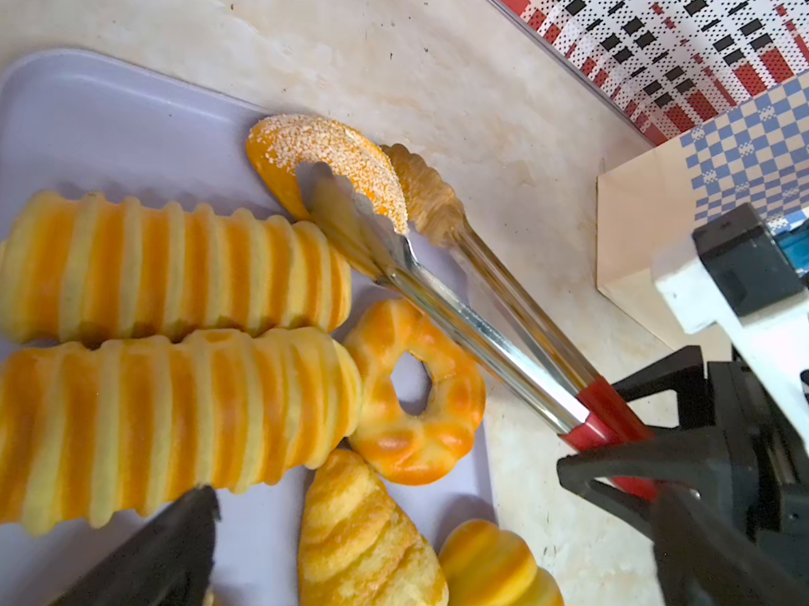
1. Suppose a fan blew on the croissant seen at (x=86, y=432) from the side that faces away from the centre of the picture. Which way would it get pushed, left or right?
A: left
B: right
B
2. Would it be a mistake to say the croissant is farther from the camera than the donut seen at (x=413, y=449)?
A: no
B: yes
B
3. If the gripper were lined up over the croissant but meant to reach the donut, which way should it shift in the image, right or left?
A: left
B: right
B
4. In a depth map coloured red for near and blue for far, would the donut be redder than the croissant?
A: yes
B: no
B
